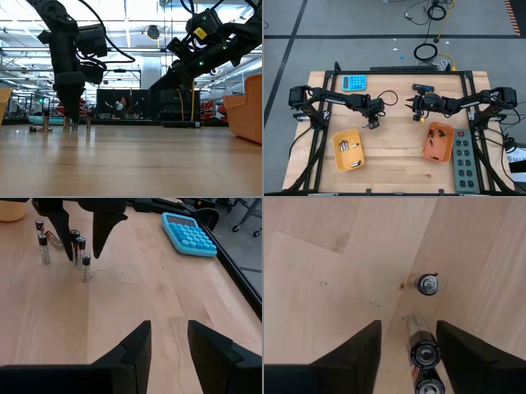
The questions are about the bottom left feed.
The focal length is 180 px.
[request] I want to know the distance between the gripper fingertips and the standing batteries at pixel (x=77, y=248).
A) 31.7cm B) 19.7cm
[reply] B
